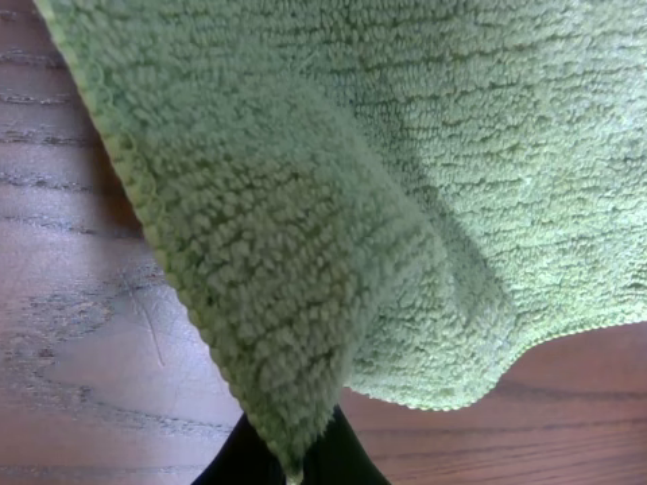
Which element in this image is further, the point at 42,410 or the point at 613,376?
the point at 613,376

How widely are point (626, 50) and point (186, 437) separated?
15.0 centimetres

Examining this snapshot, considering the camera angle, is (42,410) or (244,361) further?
(42,410)

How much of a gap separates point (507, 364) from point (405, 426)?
1.69 inches

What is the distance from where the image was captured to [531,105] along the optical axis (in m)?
0.10

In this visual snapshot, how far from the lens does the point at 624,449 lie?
7.68 inches

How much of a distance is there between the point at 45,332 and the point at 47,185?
3.8 centimetres

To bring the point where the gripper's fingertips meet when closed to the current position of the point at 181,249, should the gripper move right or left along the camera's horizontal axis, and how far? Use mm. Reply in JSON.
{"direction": "left", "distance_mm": 17}

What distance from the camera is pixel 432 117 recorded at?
3.76 inches

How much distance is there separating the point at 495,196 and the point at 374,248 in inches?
1.52

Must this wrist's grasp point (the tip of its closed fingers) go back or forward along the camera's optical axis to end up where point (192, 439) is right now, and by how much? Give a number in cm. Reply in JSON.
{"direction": "forward", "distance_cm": 3.3}

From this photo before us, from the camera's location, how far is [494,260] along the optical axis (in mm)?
118

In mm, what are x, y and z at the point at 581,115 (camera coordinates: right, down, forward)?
(60, -30, 107)

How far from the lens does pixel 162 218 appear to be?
76 millimetres

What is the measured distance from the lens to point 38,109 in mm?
78

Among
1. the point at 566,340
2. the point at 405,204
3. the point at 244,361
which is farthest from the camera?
the point at 566,340

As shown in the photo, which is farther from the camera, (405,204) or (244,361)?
(405,204)

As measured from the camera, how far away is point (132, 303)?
0.335ft

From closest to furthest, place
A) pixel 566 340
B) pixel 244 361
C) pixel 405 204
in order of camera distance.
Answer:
pixel 244 361 < pixel 405 204 < pixel 566 340

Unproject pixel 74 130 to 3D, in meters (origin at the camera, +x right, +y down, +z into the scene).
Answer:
(-0.049, -0.022, 0.082)

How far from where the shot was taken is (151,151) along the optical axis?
0.08 meters

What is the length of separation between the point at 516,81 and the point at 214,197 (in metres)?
0.07

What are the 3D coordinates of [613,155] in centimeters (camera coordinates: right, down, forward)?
(7.3, -2.2, 11.5)

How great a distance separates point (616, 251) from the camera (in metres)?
0.13

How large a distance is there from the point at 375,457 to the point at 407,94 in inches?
4.82

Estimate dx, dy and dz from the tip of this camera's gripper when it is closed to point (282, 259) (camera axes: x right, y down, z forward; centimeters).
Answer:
(0.1, -3.1, -1.5)

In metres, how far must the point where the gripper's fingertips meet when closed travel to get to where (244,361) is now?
0.03
